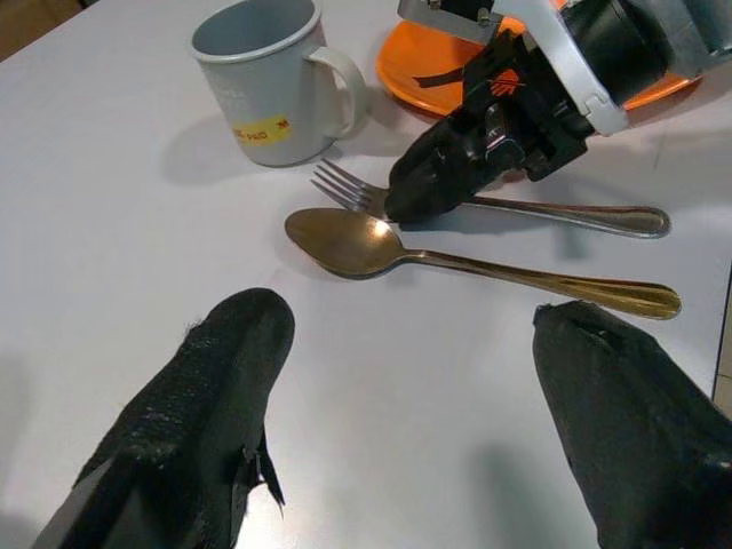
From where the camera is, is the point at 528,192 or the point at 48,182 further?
the point at 48,182

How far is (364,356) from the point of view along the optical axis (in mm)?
217

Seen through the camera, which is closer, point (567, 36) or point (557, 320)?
point (557, 320)

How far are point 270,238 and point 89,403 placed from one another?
12.5 centimetres

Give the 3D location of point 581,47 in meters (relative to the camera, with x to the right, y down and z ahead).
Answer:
(0.079, -0.085, 0.171)

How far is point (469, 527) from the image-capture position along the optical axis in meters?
0.17

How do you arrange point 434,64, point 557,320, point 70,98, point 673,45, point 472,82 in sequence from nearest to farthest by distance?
point 557,320, point 673,45, point 472,82, point 434,64, point 70,98

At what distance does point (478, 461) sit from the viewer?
0.586 ft

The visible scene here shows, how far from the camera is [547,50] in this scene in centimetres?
17.1

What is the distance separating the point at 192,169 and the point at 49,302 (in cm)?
12.4

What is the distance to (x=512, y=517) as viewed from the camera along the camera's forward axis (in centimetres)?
16.5

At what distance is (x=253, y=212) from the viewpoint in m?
0.29

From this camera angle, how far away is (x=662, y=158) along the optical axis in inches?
9.98

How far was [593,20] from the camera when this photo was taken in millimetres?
169

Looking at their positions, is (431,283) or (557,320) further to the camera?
(431,283)

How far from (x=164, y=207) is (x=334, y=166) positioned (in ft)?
0.39

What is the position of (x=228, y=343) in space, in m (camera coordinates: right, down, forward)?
(-0.022, 0.011, 0.074)

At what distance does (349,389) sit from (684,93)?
0.27 m

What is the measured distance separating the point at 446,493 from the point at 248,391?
12.7 centimetres

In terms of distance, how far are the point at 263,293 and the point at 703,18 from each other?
169 mm

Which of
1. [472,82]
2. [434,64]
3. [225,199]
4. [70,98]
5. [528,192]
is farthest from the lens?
[70,98]

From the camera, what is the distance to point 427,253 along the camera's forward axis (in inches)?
9.54

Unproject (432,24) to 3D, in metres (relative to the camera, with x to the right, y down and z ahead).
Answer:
(0.028, -0.109, 0.201)
